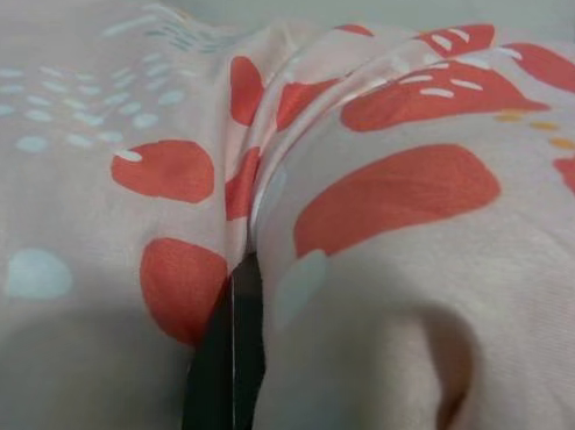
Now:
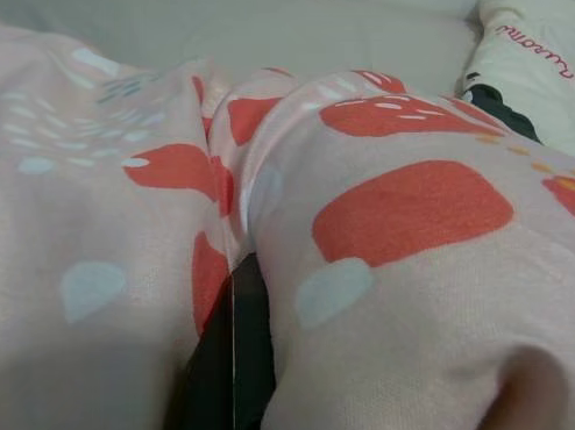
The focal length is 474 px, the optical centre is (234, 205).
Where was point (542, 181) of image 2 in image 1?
moved
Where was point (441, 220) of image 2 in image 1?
moved
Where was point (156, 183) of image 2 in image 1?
moved
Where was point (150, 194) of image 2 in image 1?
moved
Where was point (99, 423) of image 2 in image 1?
out of view
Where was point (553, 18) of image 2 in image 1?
out of view
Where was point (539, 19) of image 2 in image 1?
out of view
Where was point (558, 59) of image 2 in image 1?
out of view
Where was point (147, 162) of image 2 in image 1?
moved
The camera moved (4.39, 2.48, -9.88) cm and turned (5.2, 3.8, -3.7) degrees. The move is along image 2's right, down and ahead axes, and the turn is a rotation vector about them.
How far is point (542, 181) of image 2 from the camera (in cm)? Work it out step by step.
Same point in image 1: it moved, so can't triangulate
Estimated depth ≈ 7.3 cm
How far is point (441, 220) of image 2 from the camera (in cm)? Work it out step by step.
Same point in image 1: it moved, so can't triangulate
Estimated depth ≈ 6.7 cm
